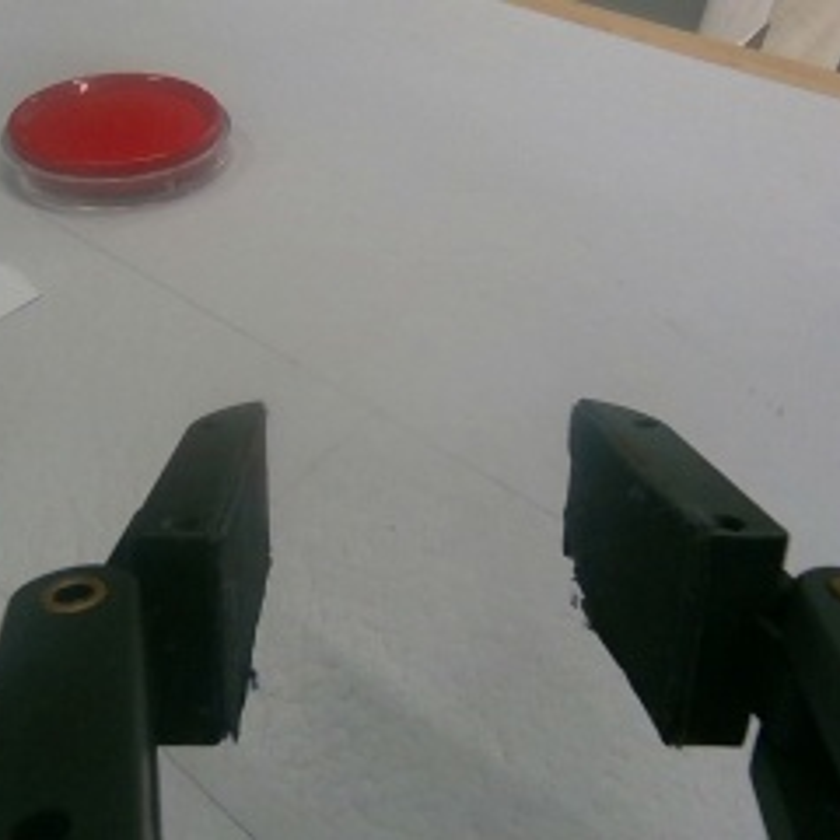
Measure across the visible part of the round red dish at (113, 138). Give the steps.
True size ≈ 7.5 cm
Edges: (5, 138), (225, 138)
Apparent size = 225 - 5 = 220 px
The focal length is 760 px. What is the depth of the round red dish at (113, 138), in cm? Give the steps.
Depth = focal length · true size / apparent size = 760 · 7.5 / 220 = 25.9 cm
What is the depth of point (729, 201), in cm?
27.5
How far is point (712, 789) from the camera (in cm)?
13.3
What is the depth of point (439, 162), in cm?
28.8
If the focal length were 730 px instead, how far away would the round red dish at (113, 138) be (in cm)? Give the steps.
Depth = focal length · true size / apparent size = 730 · 7.5 / 220 = 24.9 cm
